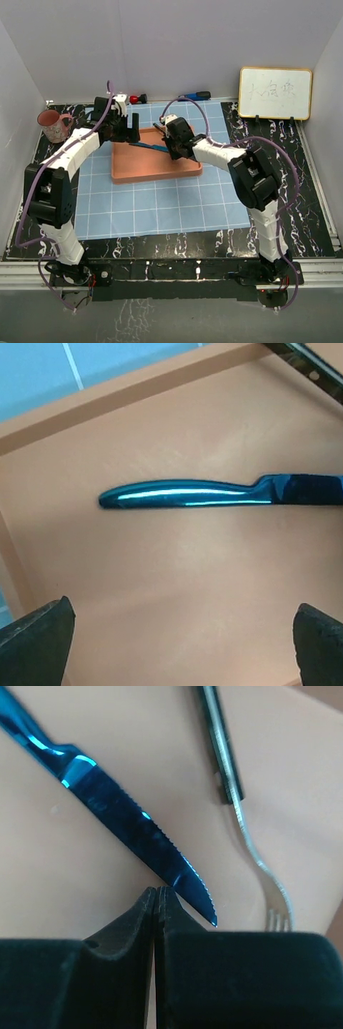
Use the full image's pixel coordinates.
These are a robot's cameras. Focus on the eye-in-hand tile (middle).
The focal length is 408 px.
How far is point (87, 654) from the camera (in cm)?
24.8
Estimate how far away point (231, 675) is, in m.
0.265
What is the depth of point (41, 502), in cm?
23.7
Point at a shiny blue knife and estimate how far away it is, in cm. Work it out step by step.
Pixel: (254, 492)
Edge pixels: (257, 480), (257, 505)
Size in pixels = 505 - 480 = 25 px
Real size ≈ 1.5 cm
Distance from the camera = focal length · real size / size in pixels = 408 · 1.5 / 25 = 24.5 cm
